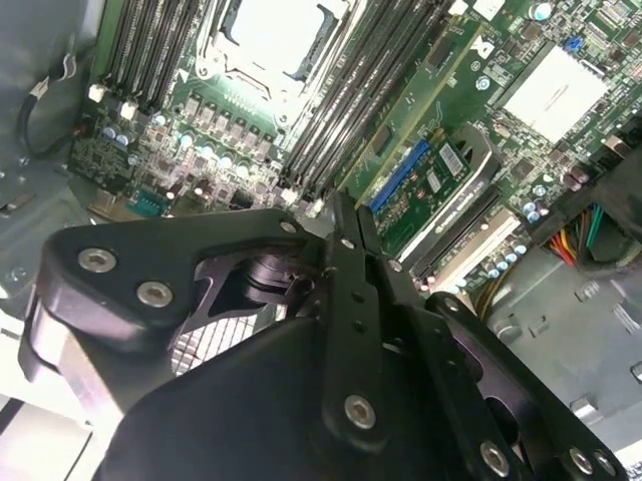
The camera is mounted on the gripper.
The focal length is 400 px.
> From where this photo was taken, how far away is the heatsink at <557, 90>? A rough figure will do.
23 centimetres
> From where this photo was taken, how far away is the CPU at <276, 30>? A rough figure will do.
22 centimetres
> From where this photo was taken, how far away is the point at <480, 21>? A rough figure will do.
22 centimetres
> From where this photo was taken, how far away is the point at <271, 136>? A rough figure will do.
26 centimetres
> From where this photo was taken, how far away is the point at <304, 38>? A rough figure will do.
22 centimetres
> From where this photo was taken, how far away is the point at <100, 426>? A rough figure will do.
7 centimetres
